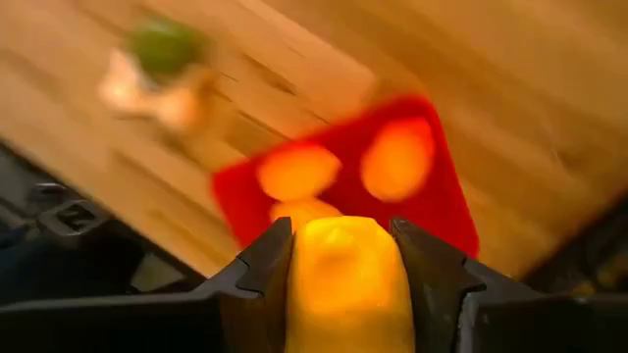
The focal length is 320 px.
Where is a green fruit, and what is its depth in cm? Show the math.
Location: (164, 43)
Endpoints: (139, 63), (189, 28)
Apparent span = √((189 - 139)² + (63 - 28)²) = 61 px
Physical span ≈ 5.1 cm
Depth = focal length · physical span / apparent span = 320 · 5.1 / 61 = 26.8 cm
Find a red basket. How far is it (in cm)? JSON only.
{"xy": [435, 209], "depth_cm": 24.4}
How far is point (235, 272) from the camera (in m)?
0.07
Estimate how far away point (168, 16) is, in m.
0.29
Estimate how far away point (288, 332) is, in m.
0.08
